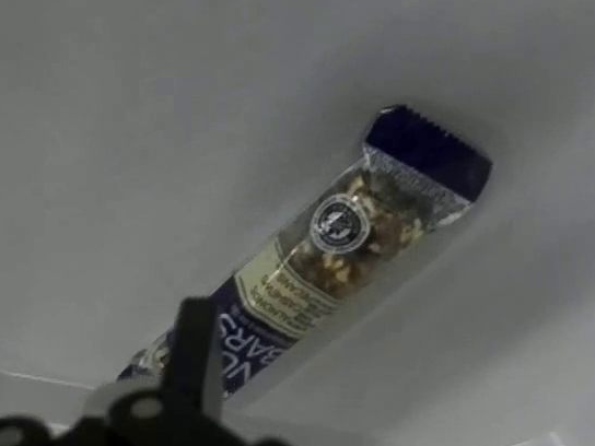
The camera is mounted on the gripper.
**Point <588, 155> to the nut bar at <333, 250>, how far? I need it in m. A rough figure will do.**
around 0.09 m

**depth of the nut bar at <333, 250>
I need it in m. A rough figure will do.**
around 0.26 m

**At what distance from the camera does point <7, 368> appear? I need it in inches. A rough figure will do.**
around 13 in

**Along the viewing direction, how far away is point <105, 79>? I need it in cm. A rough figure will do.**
around 24 cm

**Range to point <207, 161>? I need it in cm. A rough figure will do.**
around 26 cm

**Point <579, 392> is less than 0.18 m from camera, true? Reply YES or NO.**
NO

